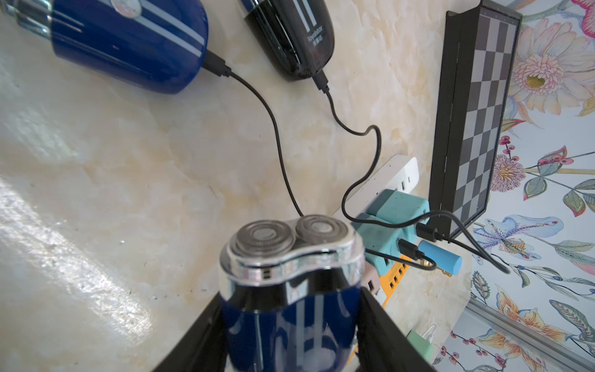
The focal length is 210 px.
- If you measured from the camera, how much farther would the point at (279,206) be than the point at (292,15) in inches? Just the number.
= 2.3
- how about the point at (273,55), is it farther than 2 inches from the camera
= Yes
- Say which is more distant from the camera: the point at (285,15) or the point at (403,100).
= point at (403,100)
